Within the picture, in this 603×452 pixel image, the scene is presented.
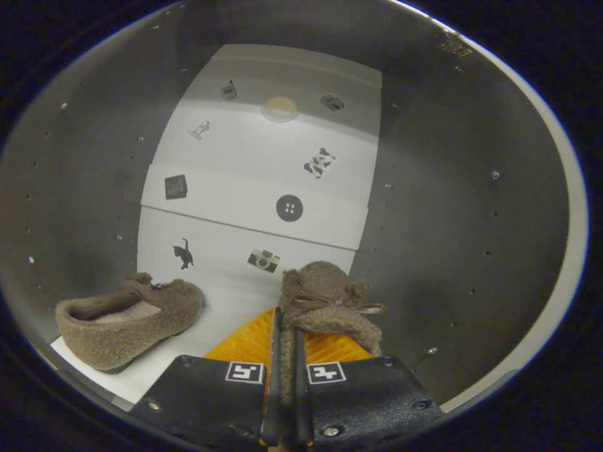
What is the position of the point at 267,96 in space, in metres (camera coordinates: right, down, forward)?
(-0.049, -0.245, 0.272)

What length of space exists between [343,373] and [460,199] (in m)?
0.163

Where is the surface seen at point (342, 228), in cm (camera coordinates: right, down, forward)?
(6.2, 0.3, 30.6)

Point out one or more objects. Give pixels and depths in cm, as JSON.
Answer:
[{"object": "cat", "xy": [183, 253], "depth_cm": 27.2}, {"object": "pale disc", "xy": [279, 108], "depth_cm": 27.7}, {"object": "white stepped panel", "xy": [260, 182], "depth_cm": 28.3}, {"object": "round button", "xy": [289, 208], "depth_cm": 29.2}]

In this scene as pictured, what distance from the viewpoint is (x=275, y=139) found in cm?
28.1

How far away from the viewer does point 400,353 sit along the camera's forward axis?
13.9cm

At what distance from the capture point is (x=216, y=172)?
0.271m

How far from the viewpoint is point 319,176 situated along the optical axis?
0.296 m

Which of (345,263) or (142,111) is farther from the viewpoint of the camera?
(345,263)

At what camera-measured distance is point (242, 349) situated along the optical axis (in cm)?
8.8

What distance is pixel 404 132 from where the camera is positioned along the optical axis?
230mm

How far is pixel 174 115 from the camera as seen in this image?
246mm

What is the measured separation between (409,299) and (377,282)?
2.59 inches

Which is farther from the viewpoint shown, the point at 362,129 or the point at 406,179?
the point at 362,129

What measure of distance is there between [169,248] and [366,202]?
0.317 meters

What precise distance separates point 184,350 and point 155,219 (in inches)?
8.77

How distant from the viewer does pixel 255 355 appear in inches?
3.34

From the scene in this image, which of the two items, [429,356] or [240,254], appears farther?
[240,254]
